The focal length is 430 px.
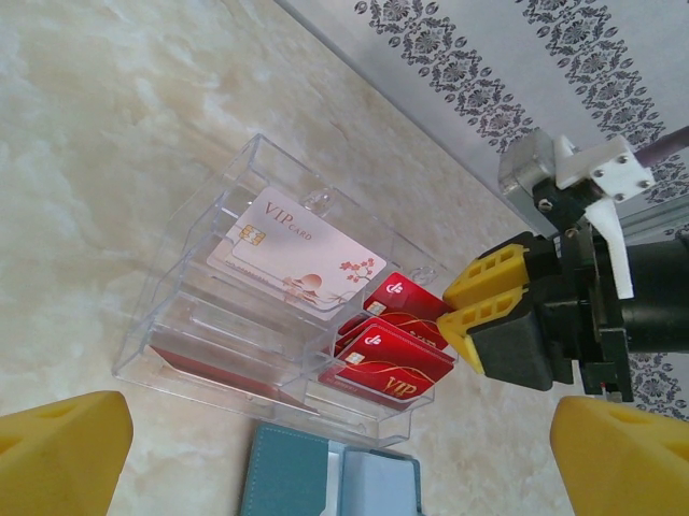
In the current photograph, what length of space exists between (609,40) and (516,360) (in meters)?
0.494

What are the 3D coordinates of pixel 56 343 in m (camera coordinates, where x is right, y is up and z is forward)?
(-0.133, -0.039, 0.198)

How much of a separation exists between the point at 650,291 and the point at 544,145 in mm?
87

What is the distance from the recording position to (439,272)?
0.474 m

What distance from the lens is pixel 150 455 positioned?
209 millimetres

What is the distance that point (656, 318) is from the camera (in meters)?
0.199

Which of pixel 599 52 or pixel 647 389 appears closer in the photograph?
pixel 599 52

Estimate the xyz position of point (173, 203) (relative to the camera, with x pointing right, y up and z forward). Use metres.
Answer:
(-0.104, 0.037, 0.270)

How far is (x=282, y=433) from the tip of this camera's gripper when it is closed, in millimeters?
179

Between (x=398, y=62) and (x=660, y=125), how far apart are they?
415 mm

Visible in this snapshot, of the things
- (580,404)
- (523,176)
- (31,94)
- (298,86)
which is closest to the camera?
(580,404)

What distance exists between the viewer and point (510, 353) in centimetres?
22.7

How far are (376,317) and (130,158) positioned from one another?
18.0cm

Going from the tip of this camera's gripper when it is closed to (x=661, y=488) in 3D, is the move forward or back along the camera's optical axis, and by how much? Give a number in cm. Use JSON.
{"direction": "back", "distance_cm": 3.0}

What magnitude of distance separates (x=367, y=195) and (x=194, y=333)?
0.793 ft

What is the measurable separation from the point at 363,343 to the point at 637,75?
0.567m

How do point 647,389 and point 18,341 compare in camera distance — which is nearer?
point 18,341

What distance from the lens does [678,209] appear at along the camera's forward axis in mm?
762

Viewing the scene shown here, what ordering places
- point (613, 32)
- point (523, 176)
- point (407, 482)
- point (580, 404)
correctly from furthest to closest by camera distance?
point (613, 32), point (407, 482), point (523, 176), point (580, 404)

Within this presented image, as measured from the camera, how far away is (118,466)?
0.091 meters

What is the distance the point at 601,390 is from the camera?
0.209 m

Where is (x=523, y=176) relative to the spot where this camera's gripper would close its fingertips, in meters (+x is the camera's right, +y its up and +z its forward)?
(0.081, 0.072, 0.091)

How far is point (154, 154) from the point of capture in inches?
10.74

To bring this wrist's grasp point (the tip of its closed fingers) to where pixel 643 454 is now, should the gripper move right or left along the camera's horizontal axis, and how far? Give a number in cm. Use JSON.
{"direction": "right", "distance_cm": 4.9}

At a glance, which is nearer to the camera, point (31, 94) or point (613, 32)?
point (31, 94)

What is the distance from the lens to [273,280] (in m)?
0.233

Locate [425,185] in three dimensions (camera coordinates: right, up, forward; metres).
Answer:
(0.111, 0.096, 0.532)
